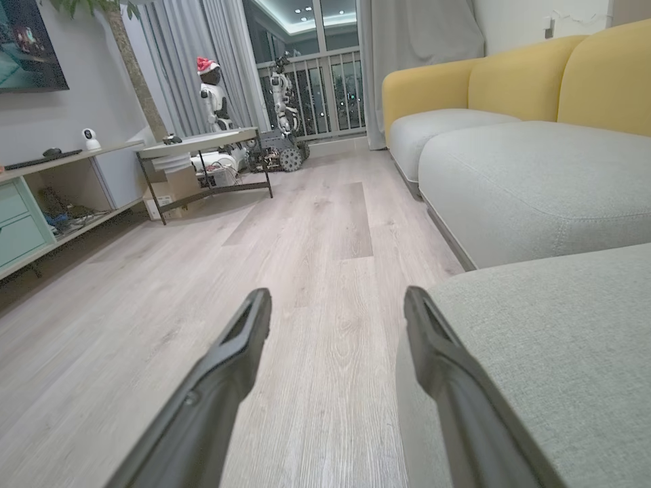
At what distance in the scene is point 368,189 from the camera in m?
2.113

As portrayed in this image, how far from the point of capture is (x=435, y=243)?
1282 mm

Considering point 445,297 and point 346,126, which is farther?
point 346,126

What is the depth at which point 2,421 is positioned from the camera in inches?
32.52

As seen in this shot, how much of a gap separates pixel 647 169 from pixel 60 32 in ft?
10.151

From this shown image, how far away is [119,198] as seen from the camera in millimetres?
1995

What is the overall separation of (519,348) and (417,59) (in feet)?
11.063

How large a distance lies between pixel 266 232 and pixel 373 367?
1.082 meters

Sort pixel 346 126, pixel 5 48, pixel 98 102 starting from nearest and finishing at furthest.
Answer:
pixel 5 48 → pixel 98 102 → pixel 346 126

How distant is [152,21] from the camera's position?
3057mm

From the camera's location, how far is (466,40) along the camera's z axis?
2.878 m

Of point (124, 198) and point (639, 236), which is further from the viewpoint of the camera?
point (124, 198)

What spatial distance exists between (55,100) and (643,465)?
2.829 m

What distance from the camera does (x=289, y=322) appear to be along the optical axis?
99.4 cm

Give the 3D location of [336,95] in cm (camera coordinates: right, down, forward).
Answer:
(11.8, -162.6, 368.7)

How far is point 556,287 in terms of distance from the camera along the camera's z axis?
36.6cm

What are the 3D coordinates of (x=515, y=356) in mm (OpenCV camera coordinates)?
(169, 100, 293)

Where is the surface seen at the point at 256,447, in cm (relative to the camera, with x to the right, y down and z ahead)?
(-13.1, 39.0, 64.4)

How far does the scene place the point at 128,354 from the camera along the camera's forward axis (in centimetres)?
98.9

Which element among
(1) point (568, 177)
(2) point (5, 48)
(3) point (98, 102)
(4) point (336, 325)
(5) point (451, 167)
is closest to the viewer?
(1) point (568, 177)

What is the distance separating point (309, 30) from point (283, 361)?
3.711 metres

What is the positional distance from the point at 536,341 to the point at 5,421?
45.95 inches
